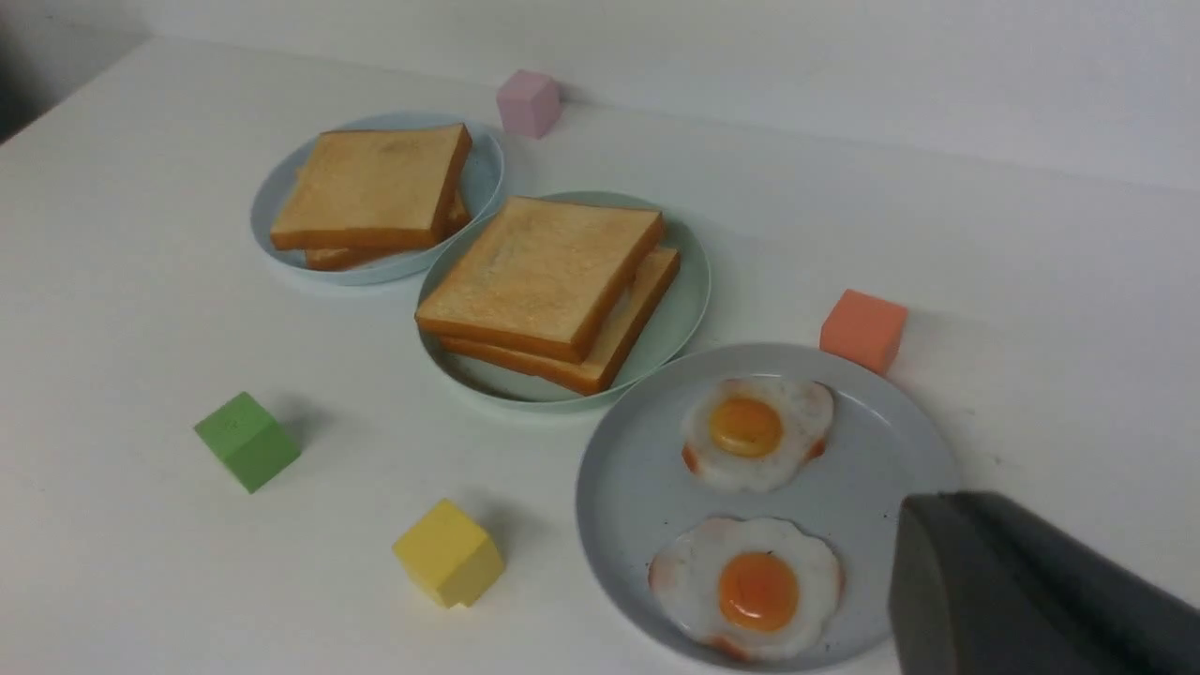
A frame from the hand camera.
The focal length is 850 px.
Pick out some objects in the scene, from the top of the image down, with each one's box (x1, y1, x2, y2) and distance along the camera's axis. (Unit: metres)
1. pink block: [497, 70, 561, 138]; 0.655 m
2. light blue plate: [250, 112, 504, 286]; 0.639 m
3. toast bread slice: [271, 124, 472, 250]; 0.594 m
4. toast bread slice: [305, 190, 472, 271]; 0.595 m
5. light green plate: [419, 191, 711, 412]; 0.528 m
6. toast bread slice: [416, 197, 665, 364]; 0.502 m
7. toast bread slice: [440, 248, 681, 396]; 0.530 m
8. orange block: [819, 290, 908, 375]; 0.457 m
9. gray plate: [576, 344, 959, 672]; 0.445 m
10. fried egg: [682, 376, 833, 493]; 0.449 m
11. green block: [194, 392, 300, 493]; 0.465 m
12. yellow block: [393, 499, 504, 608]; 0.399 m
13. fried egg: [648, 518, 845, 661]; 0.394 m

